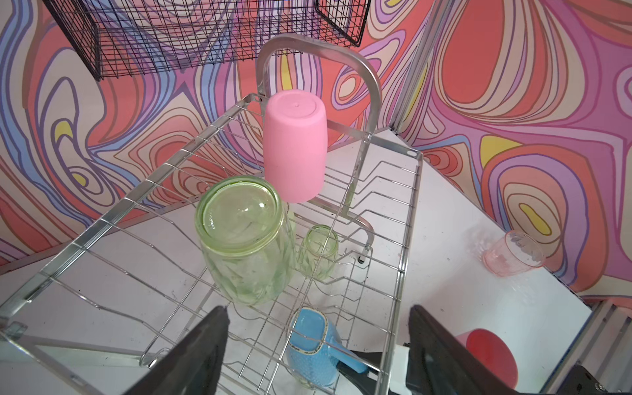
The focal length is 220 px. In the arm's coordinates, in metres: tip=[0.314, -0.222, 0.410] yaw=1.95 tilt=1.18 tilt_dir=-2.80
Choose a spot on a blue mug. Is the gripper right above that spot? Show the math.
Blue mug: pixel (312, 357)
Going straight down, the gripper lands at: (295, 381)
Error right in the image ≈ 0.016 m
Error up in the image ≈ 0.014 m
Image right, in the arm's axes = (cos(yaw), sin(yaw)) = (cos(1.95), sin(1.95)) = (-0.370, 0.929)
Image up, in the arm's axes = (-sin(yaw), cos(yaw)) = (-0.929, -0.370)
Move = error right · image right + error up · image up = 0.016 · (-0.370, 0.929) + 0.014 · (-0.929, -0.370) = (-0.019, 0.010) m
Goal = tip + move = (0.314, -0.222) + (-0.019, 0.010) = (0.295, -0.212) m
Distance to move = √((-0.019)² + 0.010²) = 0.021 m
Lined up (within 0.02 m)? 0.021 ≥ 0.02, so no
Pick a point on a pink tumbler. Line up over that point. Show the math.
Pink tumbler: pixel (295, 124)
Going straight down, the gripper lands at: (295, 381)
Error right in the image ≈ -0.019 m
Error up in the image ≈ 0.158 m
Image right, in the arm's axes = (cos(yaw), sin(yaw)) = (cos(1.95), sin(1.95)) = (-0.370, 0.929)
Image up, in the arm's axes = (-sin(yaw), cos(yaw)) = (-0.929, -0.370)
Move = error right · image right + error up · image up = -0.019 · (-0.370, 0.929) + 0.158 · (-0.929, -0.370) = (-0.140, -0.076) m
Goal = tip + move = (0.314, -0.222) + (-0.140, -0.076) = (0.174, -0.298) m
Distance to move = √((-0.140)² + (-0.076)²) = 0.159 m
Lined up before moving (within 0.02 m)? 0.159 ≥ 0.02, so no
